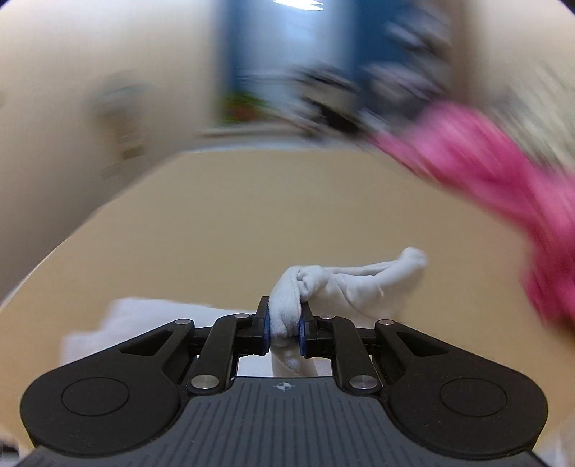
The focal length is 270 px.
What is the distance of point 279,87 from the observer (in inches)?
93.32

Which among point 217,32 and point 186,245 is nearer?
point 186,245

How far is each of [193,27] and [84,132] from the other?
1.145 meters

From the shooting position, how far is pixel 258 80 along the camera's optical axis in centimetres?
226.6

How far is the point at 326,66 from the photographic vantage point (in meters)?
2.222

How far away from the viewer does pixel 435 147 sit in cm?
102.5

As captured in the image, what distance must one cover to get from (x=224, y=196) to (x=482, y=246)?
30.77 inches

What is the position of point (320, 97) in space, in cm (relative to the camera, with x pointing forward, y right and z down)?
(198.0, 28.9, -121.1)

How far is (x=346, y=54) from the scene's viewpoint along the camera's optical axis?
2128 millimetres

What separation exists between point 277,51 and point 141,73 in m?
1.378

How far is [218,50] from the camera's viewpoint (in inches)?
67.22

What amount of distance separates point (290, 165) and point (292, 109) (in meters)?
1.439

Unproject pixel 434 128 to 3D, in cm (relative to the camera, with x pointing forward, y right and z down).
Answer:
(113.4, 76.1, -58.8)

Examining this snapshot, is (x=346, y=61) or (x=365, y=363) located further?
(x=346, y=61)

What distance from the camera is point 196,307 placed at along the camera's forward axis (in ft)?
1.244

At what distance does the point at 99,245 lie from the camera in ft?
1.891

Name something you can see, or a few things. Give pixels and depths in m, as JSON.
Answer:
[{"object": "bright pink fabric", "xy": [503, 179], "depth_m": 0.739}, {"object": "tan mat", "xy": [251, 215], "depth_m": 0.708}]

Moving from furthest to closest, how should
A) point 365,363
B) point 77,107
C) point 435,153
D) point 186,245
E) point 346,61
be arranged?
point 346,61, point 77,107, point 435,153, point 186,245, point 365,363
